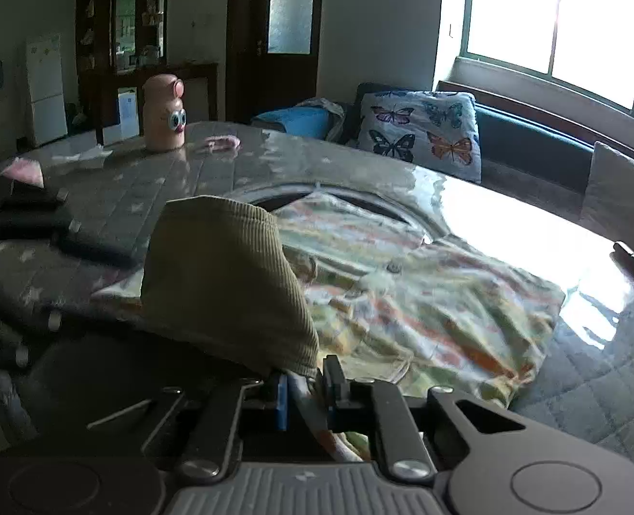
Distance from camera: which is greater, point (x=385, y=145) or point (x=573, y=254)?
Point (x=385, y=145).
Distance from camera: which is greater, point (x=127, y=111) or point (x=463, y=66)?
Point (x=127, y=111).
Distance from camera: which is greater, point (x=487, y=107) or point (x=271, y=107)?
Point (x=271, y=107).
Depth to point (x=130, y=152), please.
0.65 m.
